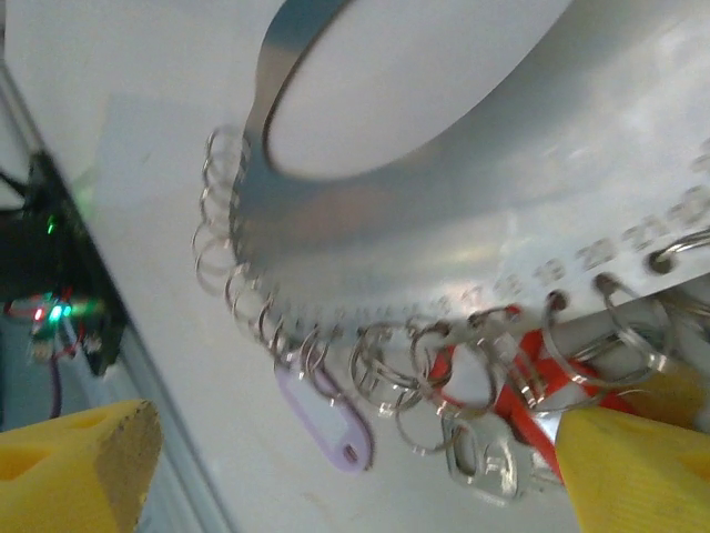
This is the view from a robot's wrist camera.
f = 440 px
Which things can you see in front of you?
Numbered metal plate, rings, tags, keys, pale surface, lit electronics, yellow gripper fingers
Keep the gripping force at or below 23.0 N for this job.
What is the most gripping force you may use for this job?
23.0 N
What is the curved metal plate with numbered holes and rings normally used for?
Holding and organising keys
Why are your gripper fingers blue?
They aren't blue; they're yellow.
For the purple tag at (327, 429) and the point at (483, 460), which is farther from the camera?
The purple tag
